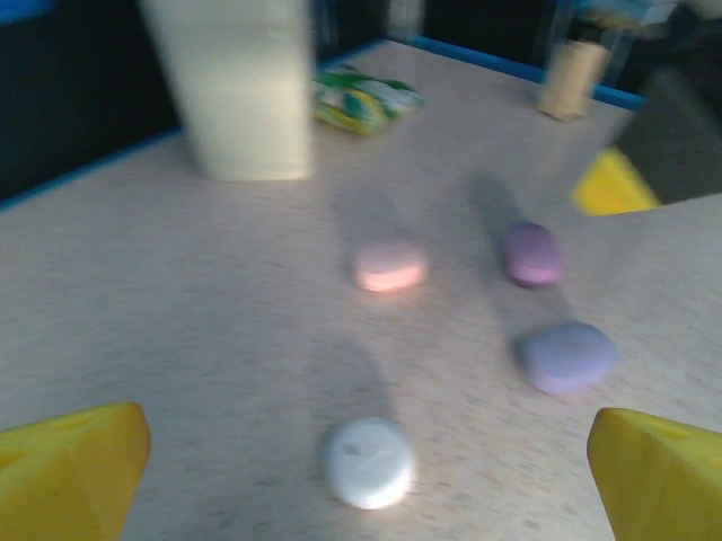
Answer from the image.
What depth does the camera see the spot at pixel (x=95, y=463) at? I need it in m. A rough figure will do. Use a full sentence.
From the lens, the spot at pixel (x=95, y=463) is about 0.08 m away.
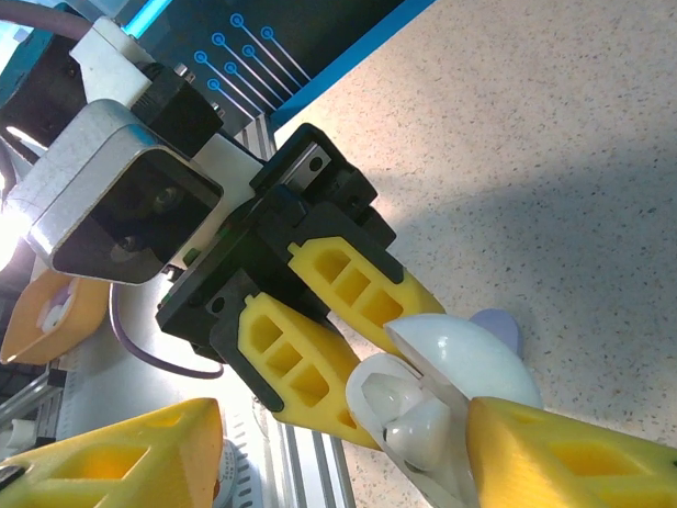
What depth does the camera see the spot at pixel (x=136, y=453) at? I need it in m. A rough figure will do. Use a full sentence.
From the lens, the spot at pixel (x=136, y=453) is about 0.07 m away.
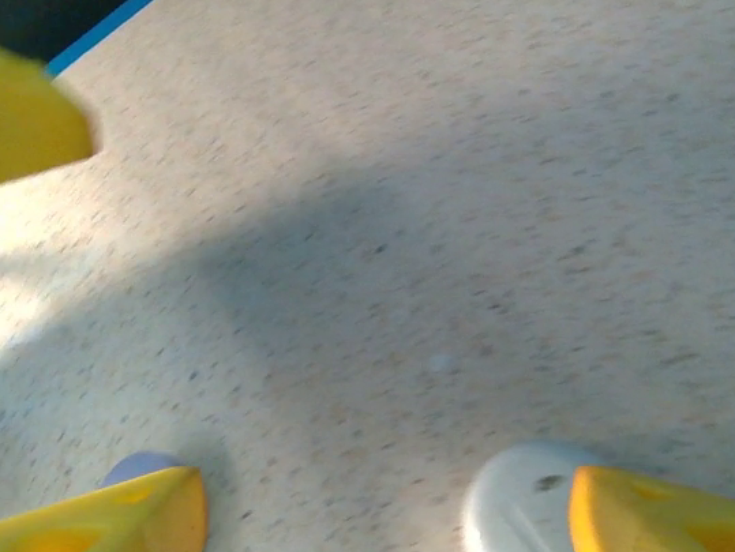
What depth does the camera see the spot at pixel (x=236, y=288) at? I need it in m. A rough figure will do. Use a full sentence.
From the lens, the spot at pixel (x=236, y=288) is about 0.27 m away.
